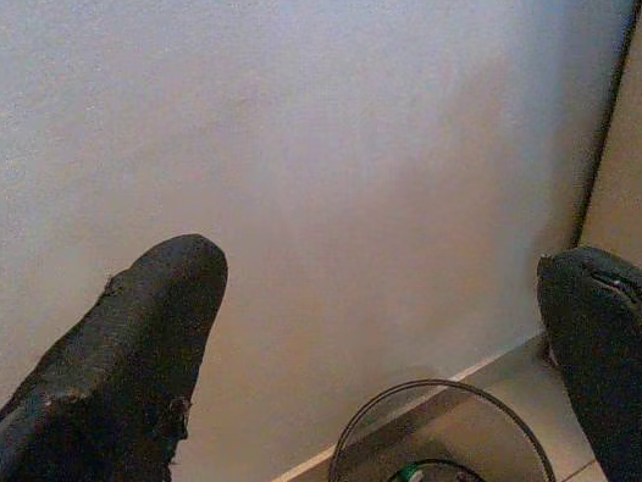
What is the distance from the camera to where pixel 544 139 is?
0.522m

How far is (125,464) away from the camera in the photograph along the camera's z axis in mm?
66

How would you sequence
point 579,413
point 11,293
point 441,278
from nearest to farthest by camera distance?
point 579,413 → point 11,293 → point 441,278

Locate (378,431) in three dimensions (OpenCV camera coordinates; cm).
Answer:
(9.0, 29.5, 77.6)

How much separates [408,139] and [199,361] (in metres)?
0.379

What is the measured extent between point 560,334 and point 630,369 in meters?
0.021

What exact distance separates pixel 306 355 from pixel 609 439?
51.6cm

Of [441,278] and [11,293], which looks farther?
[441,278]

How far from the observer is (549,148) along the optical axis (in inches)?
21.00

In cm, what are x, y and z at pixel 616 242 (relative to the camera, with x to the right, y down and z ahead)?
(36.1, 0.2, 59.0)

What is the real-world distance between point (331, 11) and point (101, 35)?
14.7cm

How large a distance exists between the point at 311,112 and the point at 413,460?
656 millimetres

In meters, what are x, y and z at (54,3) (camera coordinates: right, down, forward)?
(-0.142, -0.127, 0.268)

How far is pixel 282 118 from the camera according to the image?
0.371 meters

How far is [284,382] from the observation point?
23.34 inches

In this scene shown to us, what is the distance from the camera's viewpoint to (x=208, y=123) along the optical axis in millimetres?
348

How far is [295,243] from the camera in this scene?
0.460 meters

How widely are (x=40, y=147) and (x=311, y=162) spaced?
0.192m

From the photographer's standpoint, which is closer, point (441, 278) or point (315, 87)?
point (315, 87)

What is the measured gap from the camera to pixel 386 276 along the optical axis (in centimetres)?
55.1

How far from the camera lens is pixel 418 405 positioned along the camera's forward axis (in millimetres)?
780

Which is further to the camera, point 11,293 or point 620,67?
point 620,67

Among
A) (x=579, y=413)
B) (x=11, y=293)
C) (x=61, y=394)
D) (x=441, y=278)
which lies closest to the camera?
(x=61, y=394)
